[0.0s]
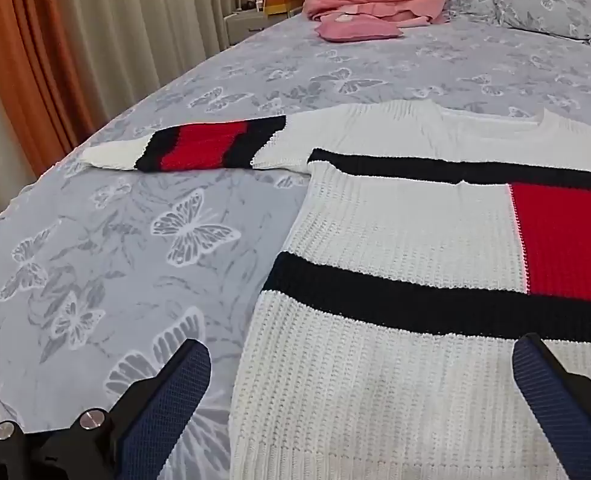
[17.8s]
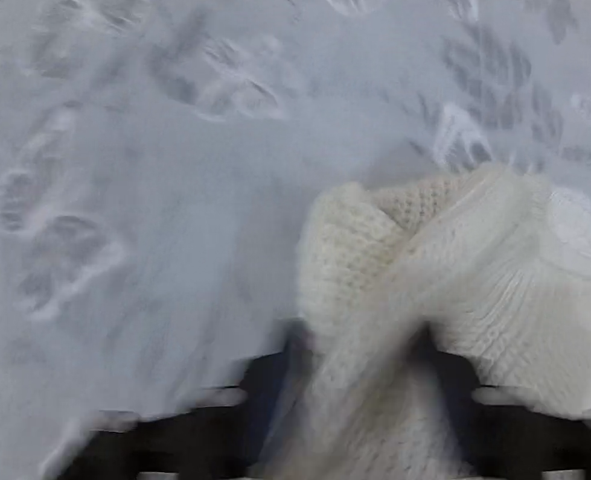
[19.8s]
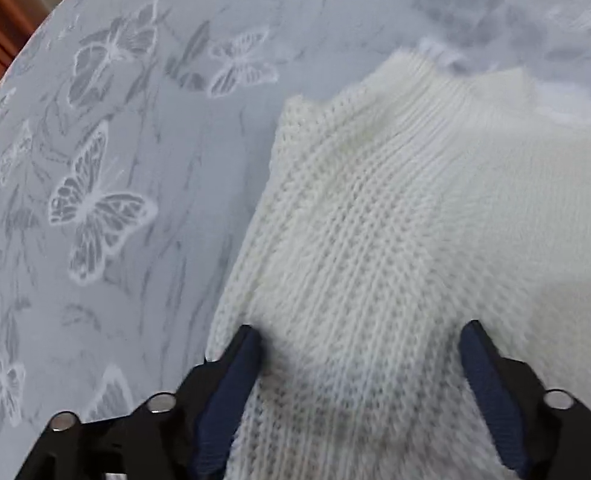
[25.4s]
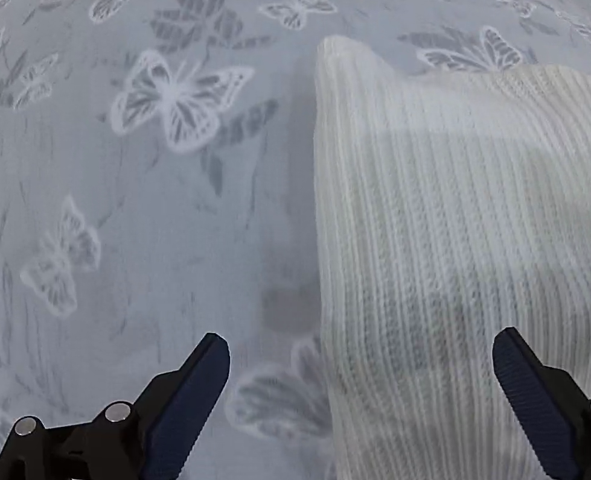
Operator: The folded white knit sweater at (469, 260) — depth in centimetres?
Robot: 14.7 cm.
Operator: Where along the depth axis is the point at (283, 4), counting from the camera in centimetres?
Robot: 29.7 cm.
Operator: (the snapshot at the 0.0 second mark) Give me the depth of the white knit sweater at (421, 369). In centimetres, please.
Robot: 23.9 cm.
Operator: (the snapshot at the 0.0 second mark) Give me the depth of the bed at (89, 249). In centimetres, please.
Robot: 40.0 cm.
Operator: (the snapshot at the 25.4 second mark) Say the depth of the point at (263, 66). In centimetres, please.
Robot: 26.7 cm.
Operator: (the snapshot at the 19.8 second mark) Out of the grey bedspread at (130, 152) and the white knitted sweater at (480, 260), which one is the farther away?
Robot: The grey bedspread.
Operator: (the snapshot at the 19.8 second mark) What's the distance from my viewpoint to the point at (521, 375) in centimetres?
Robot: 7.4 cm.
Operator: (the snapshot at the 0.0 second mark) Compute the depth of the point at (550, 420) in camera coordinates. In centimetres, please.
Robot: 7.2 cm.
